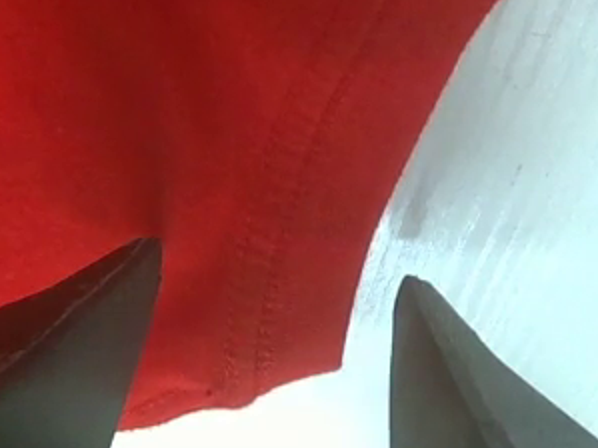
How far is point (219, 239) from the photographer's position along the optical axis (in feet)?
0.499

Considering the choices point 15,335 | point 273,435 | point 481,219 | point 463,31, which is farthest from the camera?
point 273,435

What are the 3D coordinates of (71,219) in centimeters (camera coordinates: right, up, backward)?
(-4.5, 0.1, -15.6)

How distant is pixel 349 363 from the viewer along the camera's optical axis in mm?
188

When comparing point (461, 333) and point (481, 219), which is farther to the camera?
point (481, 219)

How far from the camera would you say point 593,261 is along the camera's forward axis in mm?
165

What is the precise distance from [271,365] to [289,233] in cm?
3.8

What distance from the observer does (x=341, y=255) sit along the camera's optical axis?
15.3 cm

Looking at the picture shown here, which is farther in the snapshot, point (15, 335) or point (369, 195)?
point (369, 195)

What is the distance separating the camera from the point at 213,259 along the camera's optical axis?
0.508ft

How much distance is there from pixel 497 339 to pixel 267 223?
6.7 cm

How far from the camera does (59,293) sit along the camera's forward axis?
0.113 meters

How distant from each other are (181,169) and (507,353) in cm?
9.0

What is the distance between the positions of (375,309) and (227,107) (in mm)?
63

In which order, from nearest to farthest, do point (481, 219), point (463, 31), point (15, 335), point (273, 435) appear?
point (15, 335) → point (463, 31) → point (481, 219) → point (273, 435)

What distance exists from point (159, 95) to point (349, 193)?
0.127ft

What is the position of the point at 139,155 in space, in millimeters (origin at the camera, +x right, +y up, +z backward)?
(-30, 13, -146)

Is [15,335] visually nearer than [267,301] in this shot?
Yes

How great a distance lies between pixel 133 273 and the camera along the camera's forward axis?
0.424ft

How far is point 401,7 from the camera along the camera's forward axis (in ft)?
0.398

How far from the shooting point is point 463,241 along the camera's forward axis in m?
0.161

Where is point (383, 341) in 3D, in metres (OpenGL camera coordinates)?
(0.019, -0.027, -0.183)
